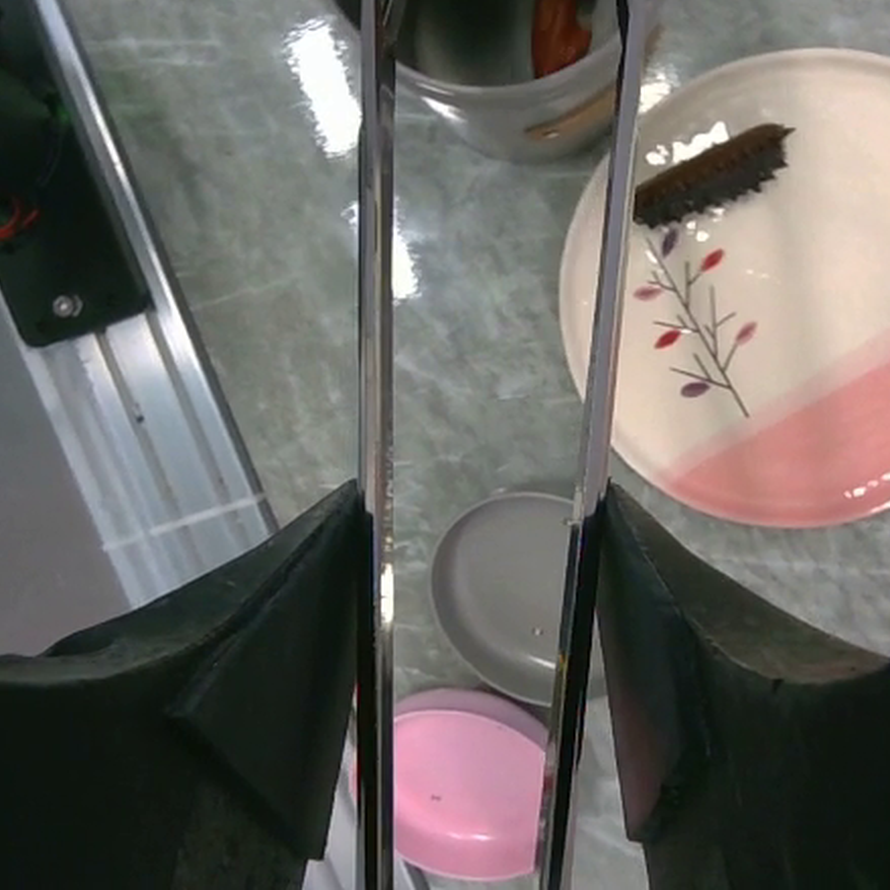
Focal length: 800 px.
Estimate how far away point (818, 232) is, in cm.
35.0
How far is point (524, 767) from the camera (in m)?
0.40
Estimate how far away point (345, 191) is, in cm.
37.6
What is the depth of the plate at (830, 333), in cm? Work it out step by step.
True size ~ 20.5 cm
Opposite edges: (820, 523), (857, 52)
Size in pixels = sqrt((857 - 820)**2 + (523 - 52)**2) = 472 px
Depth = focal length * true size / size in pixels = 800 * 20.5 / 472 = 34.7 cm
